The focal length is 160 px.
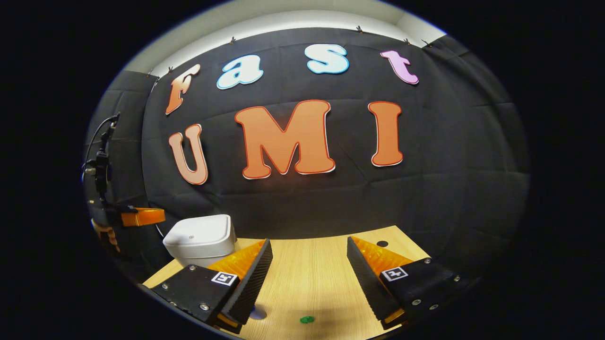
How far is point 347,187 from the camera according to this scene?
586 millimetres

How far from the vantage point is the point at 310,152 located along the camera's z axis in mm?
555

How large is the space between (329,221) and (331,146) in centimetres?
35.5

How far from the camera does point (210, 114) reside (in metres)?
0.527

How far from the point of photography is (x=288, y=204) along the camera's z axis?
1.990 feet

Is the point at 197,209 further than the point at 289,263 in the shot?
Yes

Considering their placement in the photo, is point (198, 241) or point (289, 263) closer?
point (198, 241)

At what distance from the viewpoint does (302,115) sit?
0.527 meters

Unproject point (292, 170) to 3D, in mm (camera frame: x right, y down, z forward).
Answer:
(-35, -17, 575)

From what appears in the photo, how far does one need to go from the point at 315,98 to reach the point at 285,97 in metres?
0.117

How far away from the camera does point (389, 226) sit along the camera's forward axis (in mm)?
634

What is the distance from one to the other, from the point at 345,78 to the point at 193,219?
0.847 m

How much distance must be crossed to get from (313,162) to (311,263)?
1.442 ft

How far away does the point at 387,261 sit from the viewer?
0.088 metres

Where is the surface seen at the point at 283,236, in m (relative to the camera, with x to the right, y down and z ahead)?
(-0.085, 0.326, 0.649)

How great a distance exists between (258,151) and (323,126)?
10.39 inches

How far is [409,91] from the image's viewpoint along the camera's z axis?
0.498m

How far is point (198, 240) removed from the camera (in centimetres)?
29.0

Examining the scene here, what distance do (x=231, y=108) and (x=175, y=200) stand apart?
23.61 inches

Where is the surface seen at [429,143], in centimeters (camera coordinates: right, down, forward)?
(63.6, -17.6, 54.4)
